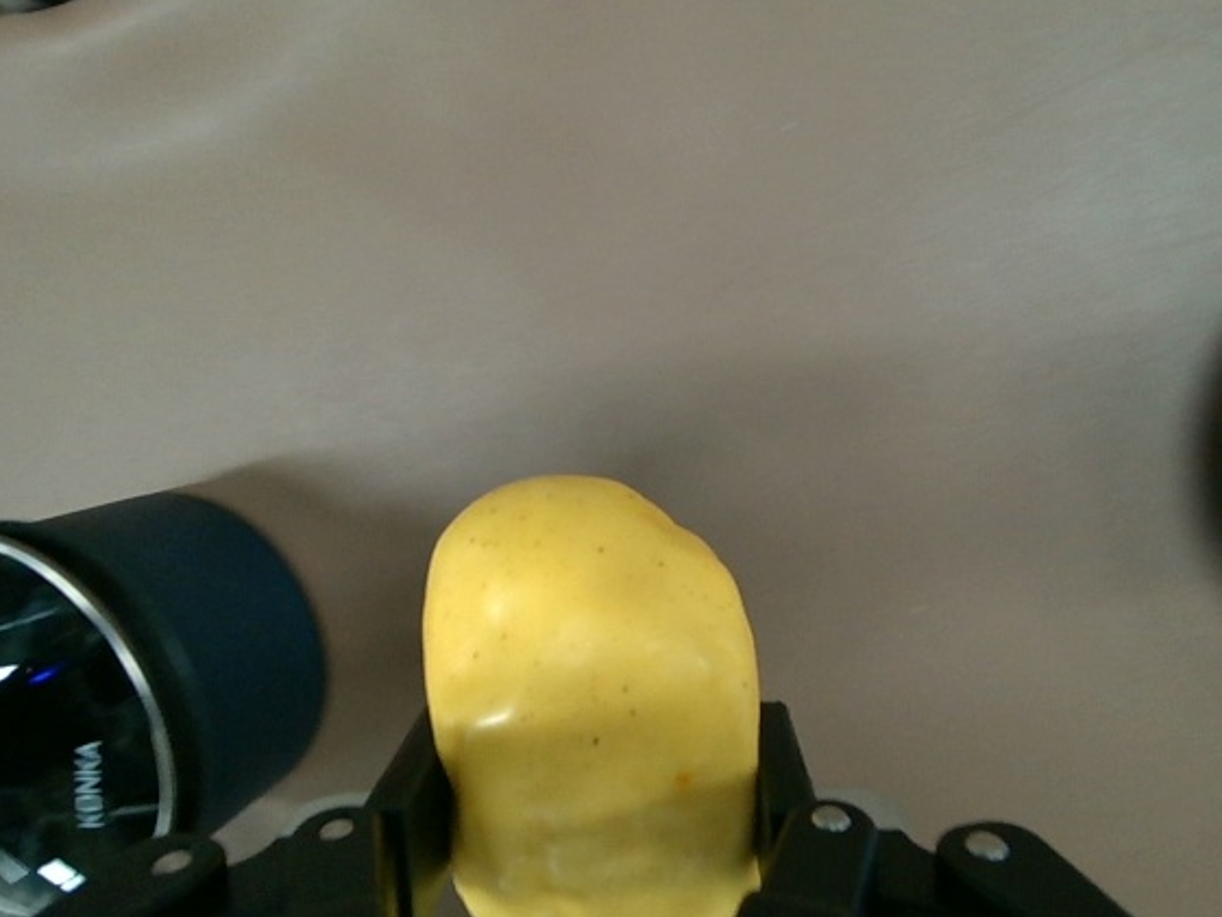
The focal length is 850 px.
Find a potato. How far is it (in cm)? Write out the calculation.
Location: (593, 726)
Opposite edges: (430, 714), (759, 714)
Apparent size = 759 - 430 = 329 px
Real size ≈ 5.4 cm
Distance from the camera = focal length · real size / apparent size = 850 · 5.4 / 329 = 14.0 cm
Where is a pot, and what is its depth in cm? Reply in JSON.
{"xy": [136, 671], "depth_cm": 29.8}
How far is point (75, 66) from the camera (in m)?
0.38
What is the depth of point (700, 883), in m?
0.13
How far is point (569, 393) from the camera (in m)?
0.35
